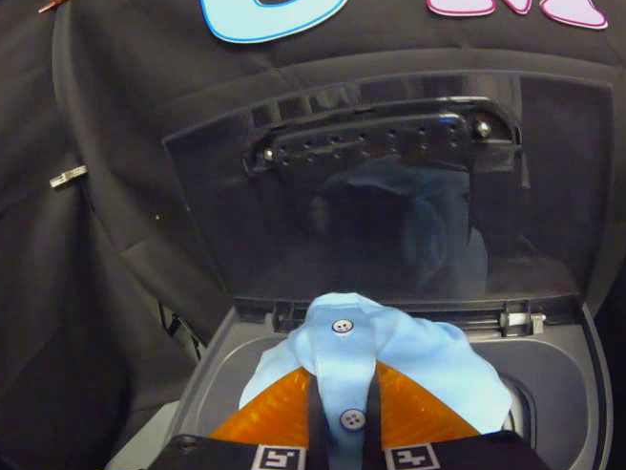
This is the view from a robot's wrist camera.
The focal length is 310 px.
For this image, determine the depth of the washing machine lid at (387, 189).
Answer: Close to 20.9 centimetres.
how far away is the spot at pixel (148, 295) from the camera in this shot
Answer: About 88.1 centimetres.
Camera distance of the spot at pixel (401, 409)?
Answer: It's about 9.3 centimetres away.
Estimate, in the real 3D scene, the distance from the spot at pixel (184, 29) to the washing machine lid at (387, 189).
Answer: 57.8 centimetres
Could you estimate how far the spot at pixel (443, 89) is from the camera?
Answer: The camera is 16.0 centimetres from the spot at pixel (443, 89).
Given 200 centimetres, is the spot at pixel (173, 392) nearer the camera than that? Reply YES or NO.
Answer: YES
